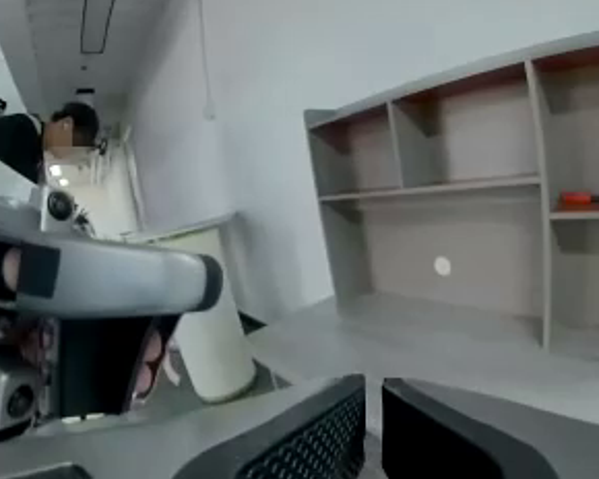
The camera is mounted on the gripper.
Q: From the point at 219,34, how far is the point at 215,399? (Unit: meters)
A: 1.73
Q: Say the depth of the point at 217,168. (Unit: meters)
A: 1.77
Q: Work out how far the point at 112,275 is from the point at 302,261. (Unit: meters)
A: 1.19
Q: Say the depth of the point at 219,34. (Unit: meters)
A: 1.45
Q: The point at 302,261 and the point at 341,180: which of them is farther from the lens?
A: point at 302,261
